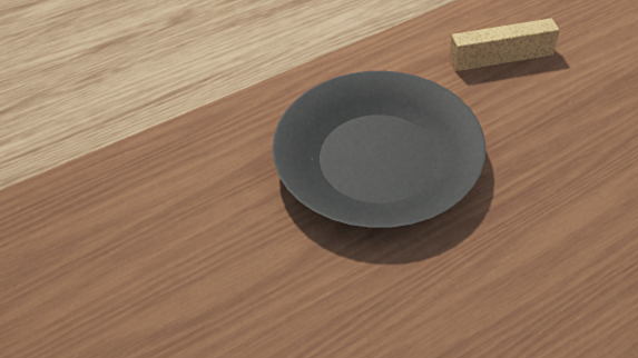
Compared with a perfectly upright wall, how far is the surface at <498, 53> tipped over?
0°
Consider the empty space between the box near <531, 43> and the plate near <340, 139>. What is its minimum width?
49 millimeters
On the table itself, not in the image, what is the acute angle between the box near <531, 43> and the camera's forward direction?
83°
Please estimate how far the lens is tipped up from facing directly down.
40°
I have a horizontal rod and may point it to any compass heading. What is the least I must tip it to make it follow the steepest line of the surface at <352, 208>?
28°
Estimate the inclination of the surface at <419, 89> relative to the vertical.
58°
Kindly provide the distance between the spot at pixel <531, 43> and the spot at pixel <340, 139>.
228 millimeters
